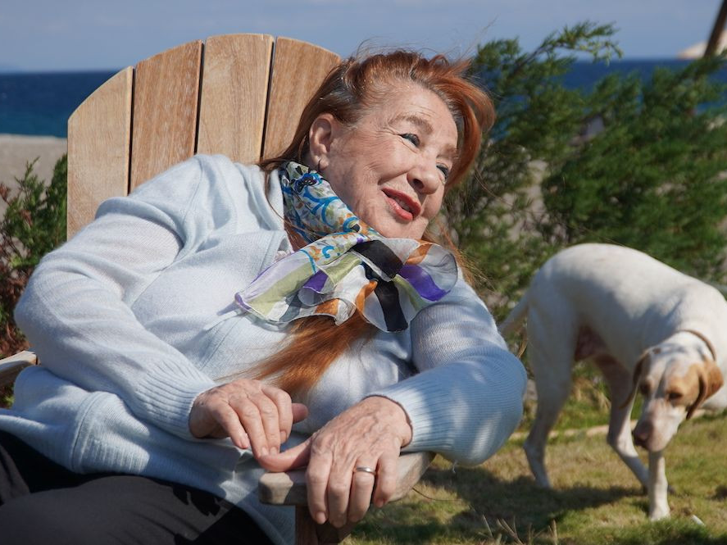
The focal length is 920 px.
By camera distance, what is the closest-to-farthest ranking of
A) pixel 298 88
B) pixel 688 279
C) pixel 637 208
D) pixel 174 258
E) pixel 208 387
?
pixel 208 387, pixel 174 258, pixel 298 88, pixel 688 279, pixel 637 208

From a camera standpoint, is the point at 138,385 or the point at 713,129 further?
the point at 713,129

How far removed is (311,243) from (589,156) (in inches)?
120

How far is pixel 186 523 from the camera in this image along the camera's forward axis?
171 centimetres

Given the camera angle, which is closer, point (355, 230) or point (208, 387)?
point (208, 387)

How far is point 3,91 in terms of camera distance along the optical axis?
6457cm

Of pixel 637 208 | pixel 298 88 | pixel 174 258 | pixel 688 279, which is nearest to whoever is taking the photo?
pixel 174 258

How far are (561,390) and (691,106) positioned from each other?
2.09 m

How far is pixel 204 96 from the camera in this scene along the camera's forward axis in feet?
10.9

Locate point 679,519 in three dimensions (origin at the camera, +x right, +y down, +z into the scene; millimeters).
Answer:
(1278, 997, 3679)

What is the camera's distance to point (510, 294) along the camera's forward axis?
4.82 m

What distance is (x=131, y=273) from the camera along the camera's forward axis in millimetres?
2054

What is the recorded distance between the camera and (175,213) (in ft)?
7.10

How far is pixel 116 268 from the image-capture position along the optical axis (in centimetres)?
203

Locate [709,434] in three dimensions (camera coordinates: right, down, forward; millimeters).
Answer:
(1835, 861, 4828)

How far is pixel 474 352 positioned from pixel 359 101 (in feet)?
2.58

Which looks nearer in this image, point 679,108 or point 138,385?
point 138,385

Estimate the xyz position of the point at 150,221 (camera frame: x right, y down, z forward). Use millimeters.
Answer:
(-498, -119, 2153)

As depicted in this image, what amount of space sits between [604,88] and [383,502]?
4.00 m

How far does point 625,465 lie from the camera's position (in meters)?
4.38

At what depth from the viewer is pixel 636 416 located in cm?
517

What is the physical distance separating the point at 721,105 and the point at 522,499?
278 centimetres

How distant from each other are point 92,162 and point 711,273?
3.82m
